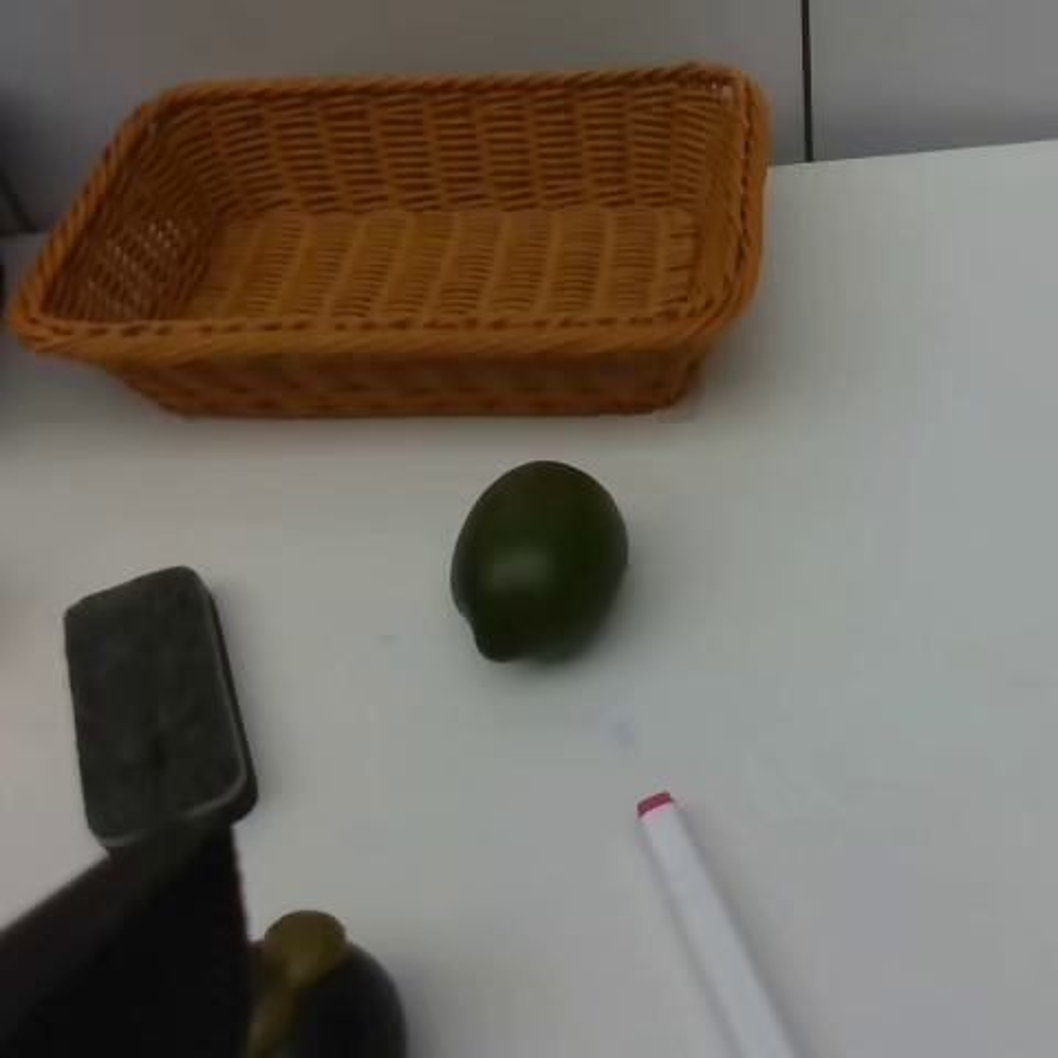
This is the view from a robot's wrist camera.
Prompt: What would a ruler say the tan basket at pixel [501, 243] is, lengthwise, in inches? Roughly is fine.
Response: 12 inches

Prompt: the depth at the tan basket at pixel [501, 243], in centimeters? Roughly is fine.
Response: 65 centimeters

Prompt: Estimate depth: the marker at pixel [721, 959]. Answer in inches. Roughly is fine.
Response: 15 inches

